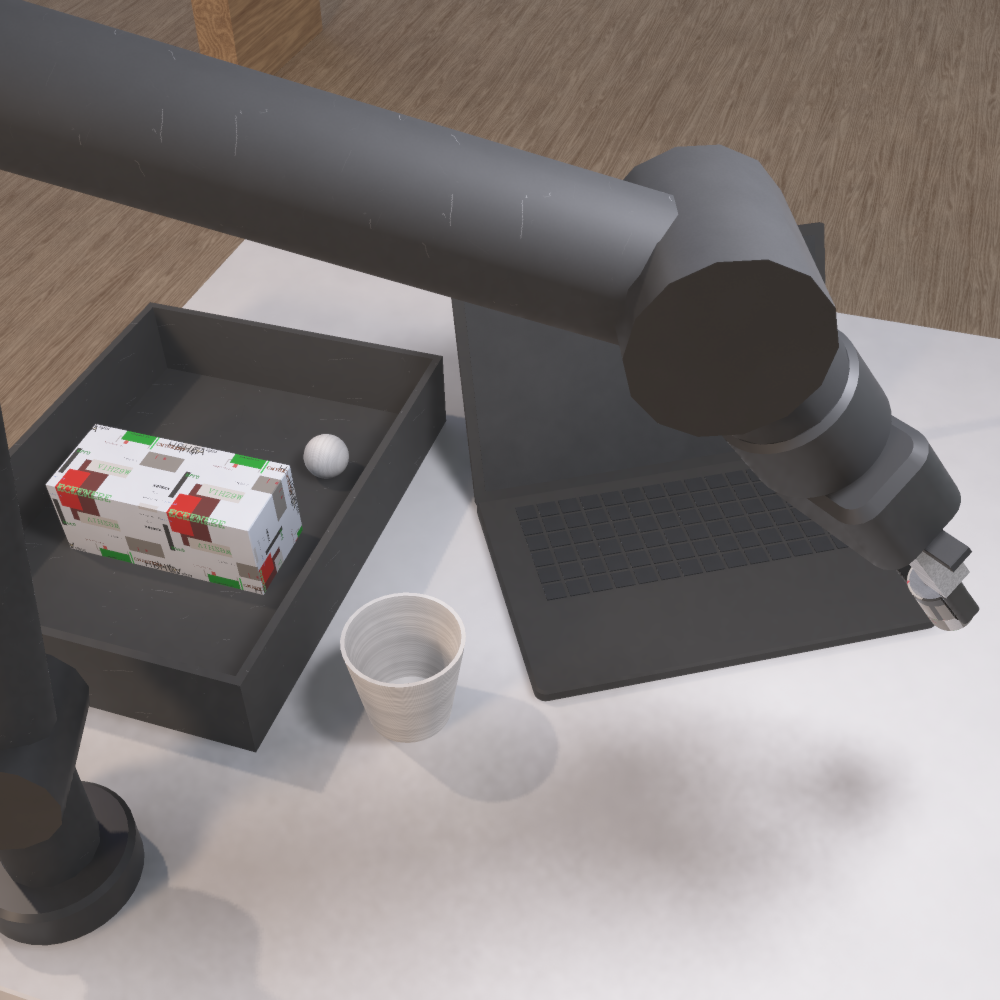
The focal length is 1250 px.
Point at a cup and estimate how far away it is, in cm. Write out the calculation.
Position in the image: (404, 655)
Endpoints: (383, 735), (412, 593)
Span in the image = √((412 - 383)² + (735 - 593)²) = 145 px
Physical span ≈ 10.4 cm
Distance = focal length × physical span / span in the image = 1250 × 10.4 / 145 = 89.7 cm
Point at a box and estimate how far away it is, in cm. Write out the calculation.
Position in the image: (177, 507)
Endpoints: (52, 476), (298, 535)
Span in the image = √((298 - 52)² + (535 - 476)²) = 253 px
Physical span ≈ 20.2 cm
Distance = focal length × physical span / span in the image = 1250 × 20.2 / 253 = 99.8 cm
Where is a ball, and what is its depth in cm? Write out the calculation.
Position in the image: (326, 456)
Endpoints: (304, 456), (348, 456)
Span in the image = 348 - 304 = 44 px
Physical span ≈ 3.8 cm
Distance = focal length × physical span / span in the image = 1250 × 3.8 / 44 = 108.0 cm
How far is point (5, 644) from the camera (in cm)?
64.2
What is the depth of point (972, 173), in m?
2.96
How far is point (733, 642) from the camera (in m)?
0.95
